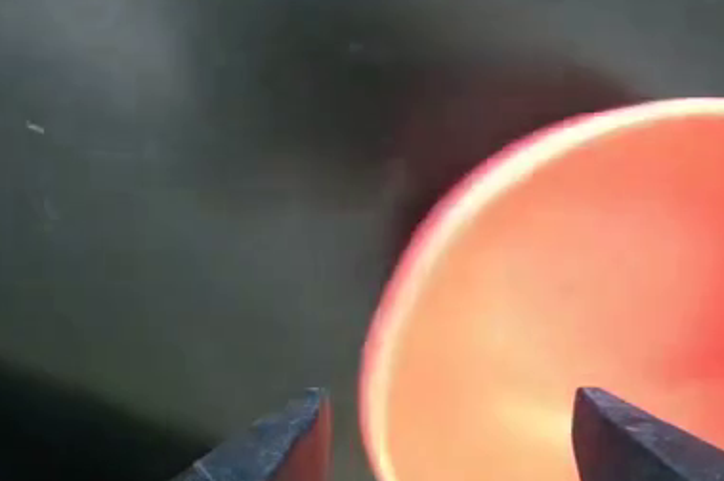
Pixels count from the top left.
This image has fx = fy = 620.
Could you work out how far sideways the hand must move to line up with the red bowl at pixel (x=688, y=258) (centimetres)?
8 to the right
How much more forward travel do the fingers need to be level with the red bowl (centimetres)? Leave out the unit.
9
